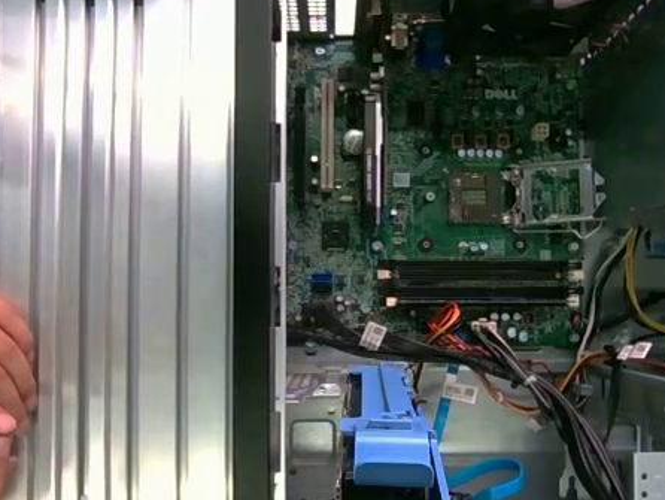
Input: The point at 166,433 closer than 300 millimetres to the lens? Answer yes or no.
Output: no
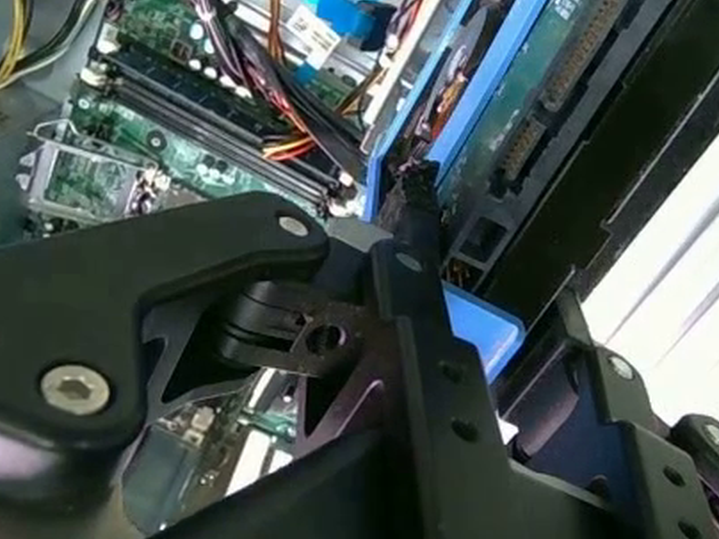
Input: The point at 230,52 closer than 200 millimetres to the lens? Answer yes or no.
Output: no
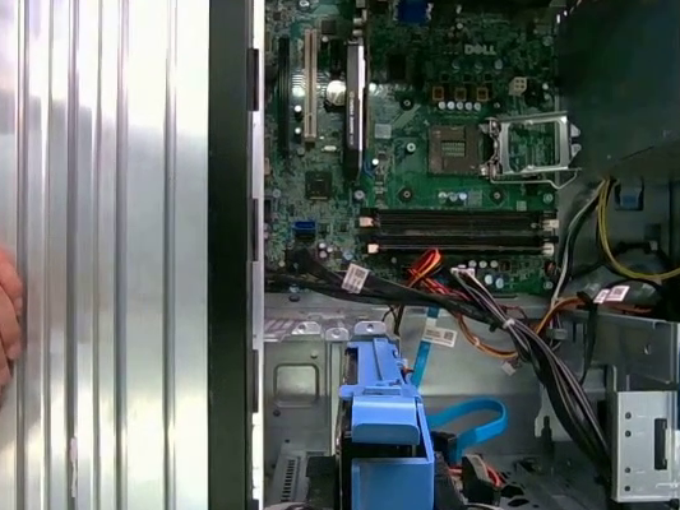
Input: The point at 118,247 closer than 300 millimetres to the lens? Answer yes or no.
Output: no
